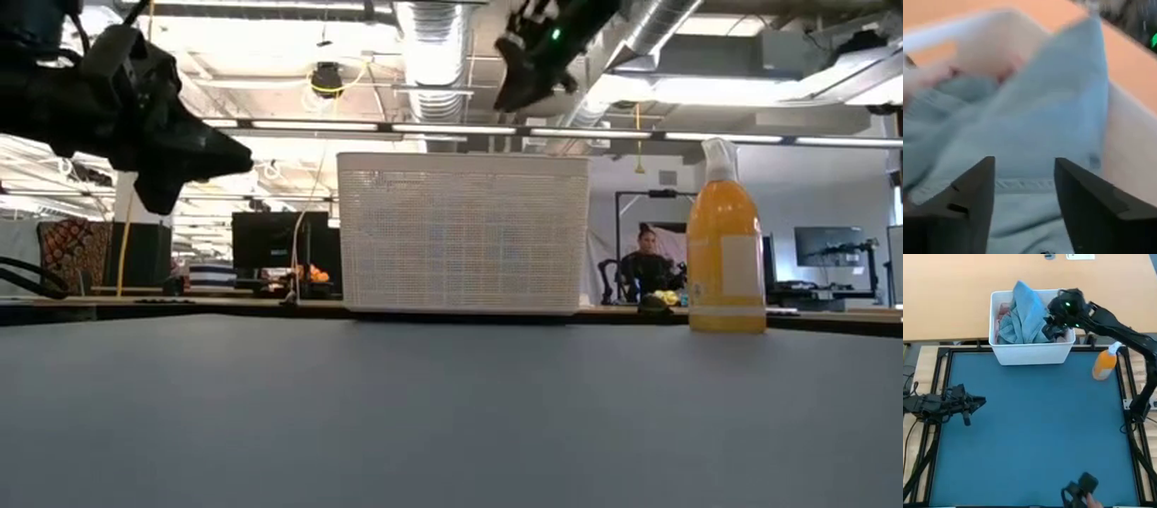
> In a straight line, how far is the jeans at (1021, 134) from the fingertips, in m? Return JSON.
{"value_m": 0.168}
